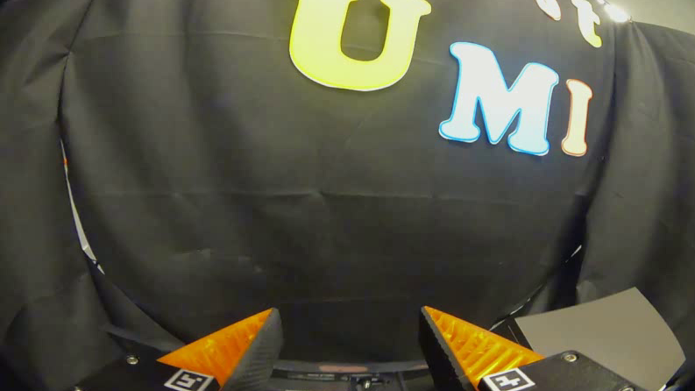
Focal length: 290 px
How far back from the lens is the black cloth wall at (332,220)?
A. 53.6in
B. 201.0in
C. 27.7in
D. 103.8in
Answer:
C
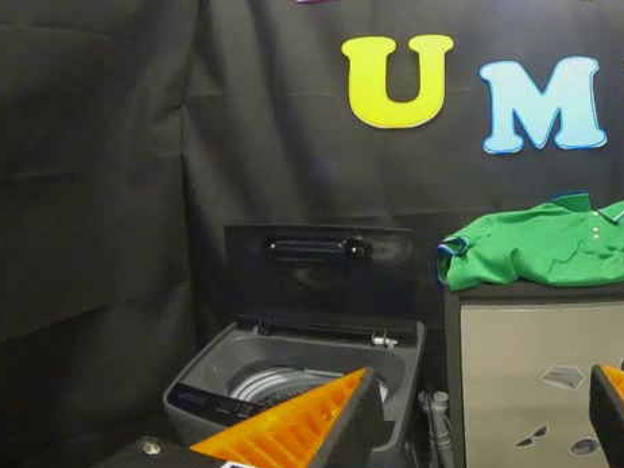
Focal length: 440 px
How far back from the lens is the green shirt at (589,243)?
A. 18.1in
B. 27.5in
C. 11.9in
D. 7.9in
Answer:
A
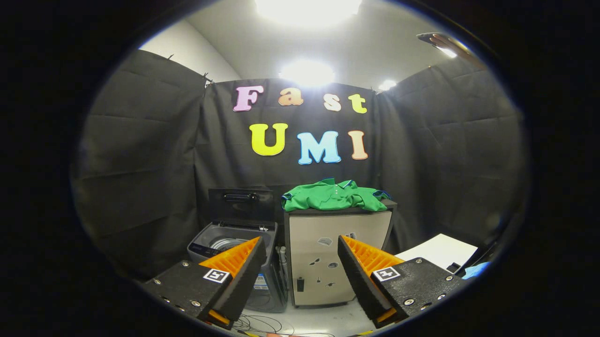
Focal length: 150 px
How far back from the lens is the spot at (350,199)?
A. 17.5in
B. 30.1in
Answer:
A
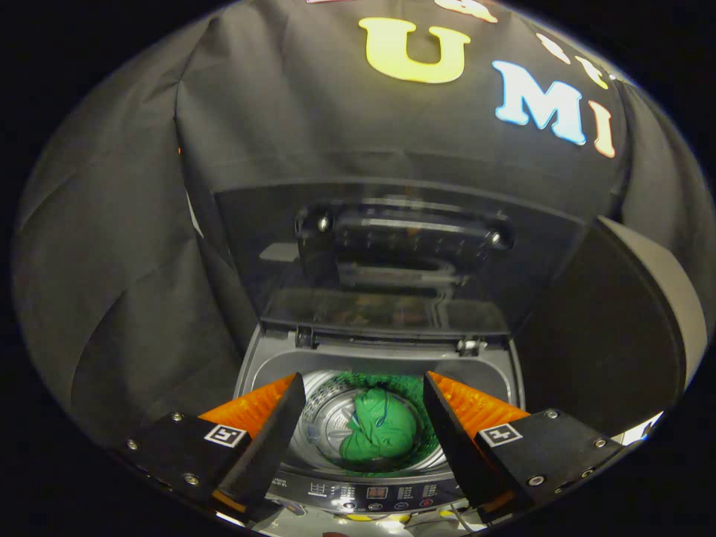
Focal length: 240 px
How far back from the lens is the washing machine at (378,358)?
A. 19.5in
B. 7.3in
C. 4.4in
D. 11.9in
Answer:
D
